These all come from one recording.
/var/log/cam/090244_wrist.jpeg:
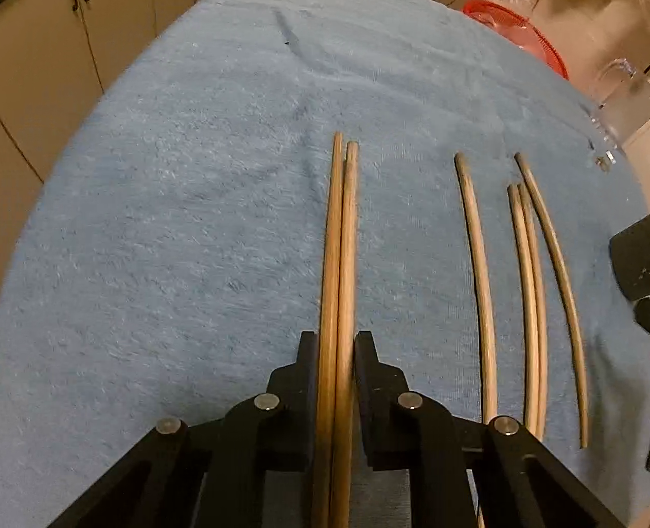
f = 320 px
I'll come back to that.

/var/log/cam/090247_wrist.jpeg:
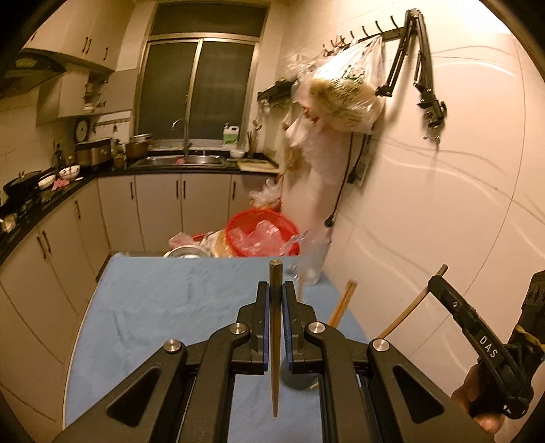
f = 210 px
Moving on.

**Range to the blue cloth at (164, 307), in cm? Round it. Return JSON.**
{"answer_cm": 44}

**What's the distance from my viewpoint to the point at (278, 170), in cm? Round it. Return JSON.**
{"answer_cm": 146}

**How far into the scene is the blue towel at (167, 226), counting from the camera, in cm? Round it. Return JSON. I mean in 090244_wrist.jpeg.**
{"answer_cm": 13}

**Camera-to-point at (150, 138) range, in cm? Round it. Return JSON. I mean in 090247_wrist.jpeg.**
{"answer_cm": 147}

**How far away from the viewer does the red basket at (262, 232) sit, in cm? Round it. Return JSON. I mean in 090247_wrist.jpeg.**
{"answer_cm": 91}

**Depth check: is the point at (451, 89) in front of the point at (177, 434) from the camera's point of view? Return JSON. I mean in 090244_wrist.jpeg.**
{"answer": false}

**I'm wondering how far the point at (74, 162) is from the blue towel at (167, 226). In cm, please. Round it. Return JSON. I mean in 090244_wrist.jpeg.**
{"answer_cm": 8}

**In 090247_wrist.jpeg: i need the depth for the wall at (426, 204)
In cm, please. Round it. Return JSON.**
{"answer_cm": 41}

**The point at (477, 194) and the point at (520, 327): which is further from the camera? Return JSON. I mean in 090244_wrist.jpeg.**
{"answer": "point at (477, 194)"}

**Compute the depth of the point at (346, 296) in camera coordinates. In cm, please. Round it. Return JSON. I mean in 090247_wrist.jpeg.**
{"answer_cm": 33}

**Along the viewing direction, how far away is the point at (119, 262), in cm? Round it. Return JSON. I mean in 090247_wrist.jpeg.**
{"answer_cm": 52}

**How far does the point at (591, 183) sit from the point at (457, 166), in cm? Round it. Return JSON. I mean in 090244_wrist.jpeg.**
{"answer_cm": 22}

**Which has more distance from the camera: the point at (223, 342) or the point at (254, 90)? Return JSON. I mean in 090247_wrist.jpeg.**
{"answer": "point at (254, 90)"}

